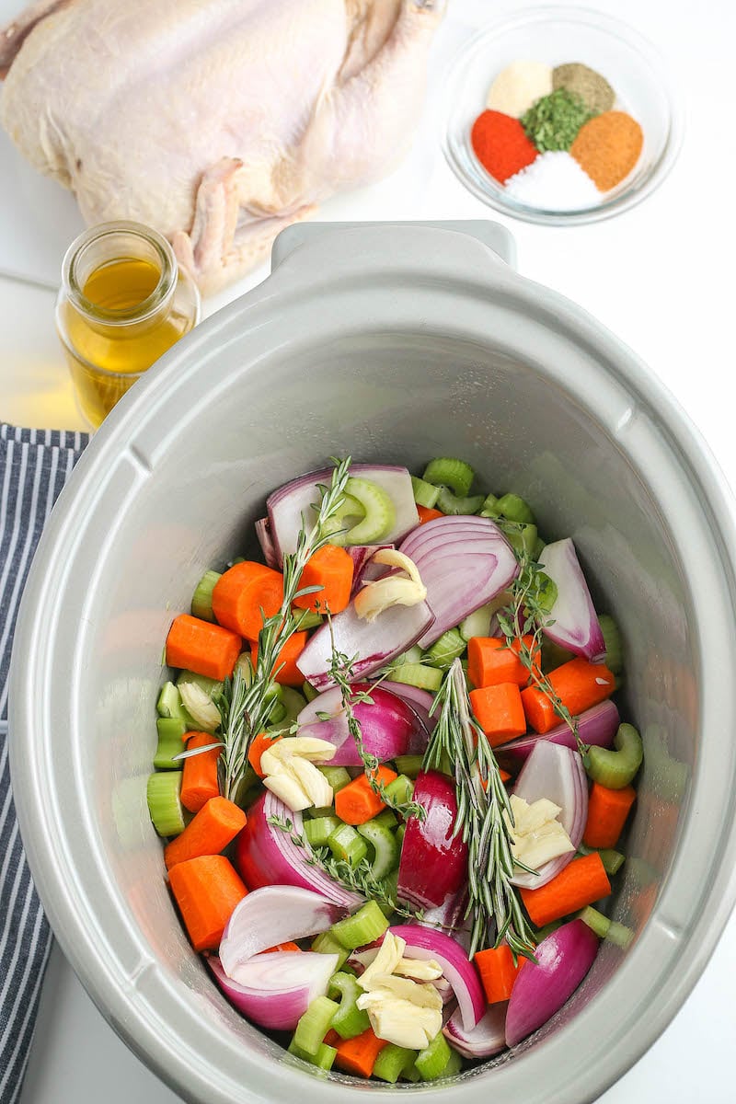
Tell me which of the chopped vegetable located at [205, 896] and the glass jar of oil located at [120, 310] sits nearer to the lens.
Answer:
The chopped vegetable, by the look of it.
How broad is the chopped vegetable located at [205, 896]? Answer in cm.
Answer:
Best guess: 2.8 cm.
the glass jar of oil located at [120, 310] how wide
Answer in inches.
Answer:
Around 2.6 in, I'd say.
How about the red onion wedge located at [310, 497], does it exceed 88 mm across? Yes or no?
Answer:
no
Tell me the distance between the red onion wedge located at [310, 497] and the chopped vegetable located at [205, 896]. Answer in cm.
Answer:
That's roughly 17.8 cm.
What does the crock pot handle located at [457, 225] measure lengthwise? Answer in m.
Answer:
Roughly 0.096 m at its longest.
